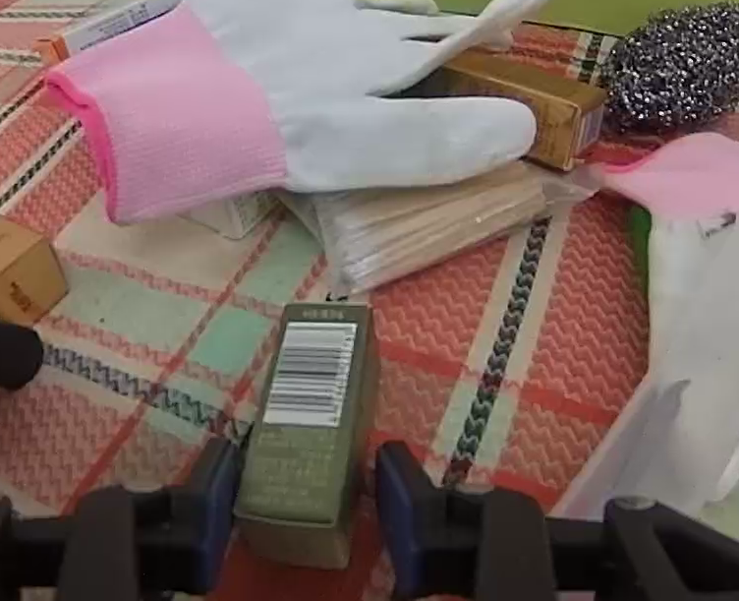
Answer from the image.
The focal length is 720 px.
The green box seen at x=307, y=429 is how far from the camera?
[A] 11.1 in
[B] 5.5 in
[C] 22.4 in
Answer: B
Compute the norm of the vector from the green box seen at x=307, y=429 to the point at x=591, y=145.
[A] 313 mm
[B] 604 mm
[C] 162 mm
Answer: C
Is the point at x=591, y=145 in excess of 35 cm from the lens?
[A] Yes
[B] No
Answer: B
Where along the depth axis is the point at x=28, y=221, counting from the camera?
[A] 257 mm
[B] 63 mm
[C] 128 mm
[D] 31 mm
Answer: A
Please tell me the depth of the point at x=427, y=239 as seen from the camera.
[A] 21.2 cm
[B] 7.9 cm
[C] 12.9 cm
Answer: A
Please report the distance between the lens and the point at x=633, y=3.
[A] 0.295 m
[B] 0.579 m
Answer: A
